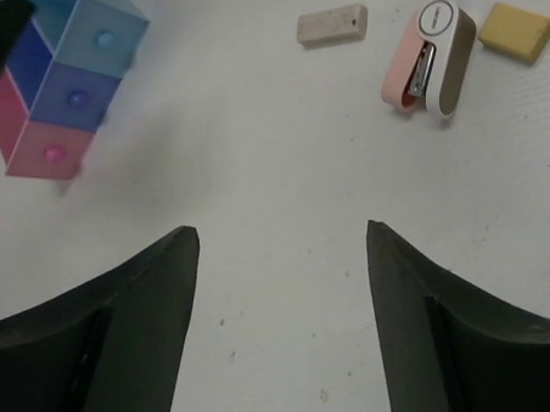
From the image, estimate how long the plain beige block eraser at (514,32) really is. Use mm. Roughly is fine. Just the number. 34
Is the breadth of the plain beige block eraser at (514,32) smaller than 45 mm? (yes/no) yes
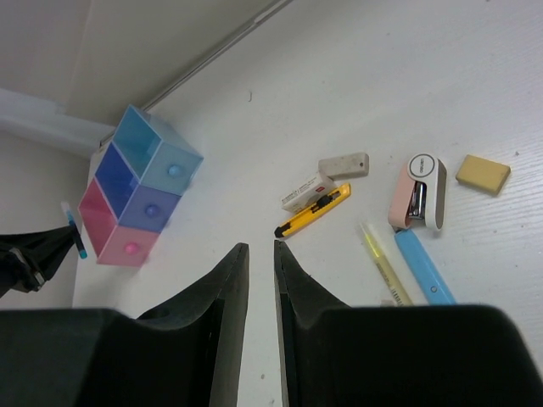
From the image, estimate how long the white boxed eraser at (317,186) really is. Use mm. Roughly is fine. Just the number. 60
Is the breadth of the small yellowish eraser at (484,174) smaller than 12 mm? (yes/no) no
